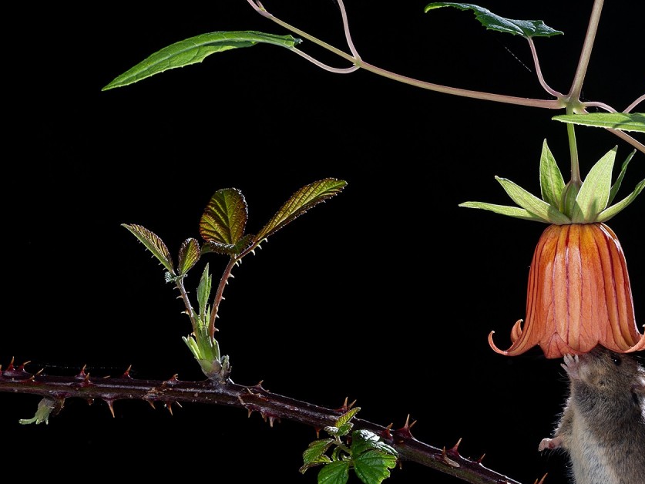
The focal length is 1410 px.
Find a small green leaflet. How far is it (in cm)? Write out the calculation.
Position in the image: (197, 52)
Edge pixels: (102, 88), (298, 38)
Apparent size = √((298 − 102)² + (88 − 38)²) = 202 px
Actual size ≈ 6.0 cm
Distance from the camera = focal length × actual size / apparent size = 1410 × 6.0 / 202 = 41.9 cm
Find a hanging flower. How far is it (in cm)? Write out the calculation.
Position in the image: (575, 266)
Edge pixels: (545, 142), (583, 353)
Apparent size = √((583 − 545)² + (353 − 142)²) = 214 px
Actual size ≈ 6.7 cm
Distance from the camera = focal length × actual size / apparent size = 1410 × 6.7 / 214 = 44.1 cm
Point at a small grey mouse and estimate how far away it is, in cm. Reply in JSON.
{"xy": [612, 449], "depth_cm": 52.7}
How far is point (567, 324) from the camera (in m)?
0.443
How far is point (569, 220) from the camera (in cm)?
44.4
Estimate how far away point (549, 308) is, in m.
0.443
